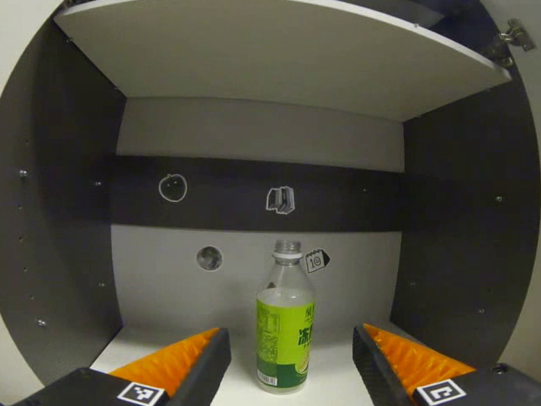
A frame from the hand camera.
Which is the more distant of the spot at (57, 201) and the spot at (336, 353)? the spot at (336, 353)
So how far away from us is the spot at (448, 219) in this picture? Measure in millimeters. 341 millimetres
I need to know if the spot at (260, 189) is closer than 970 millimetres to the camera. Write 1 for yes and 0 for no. 1
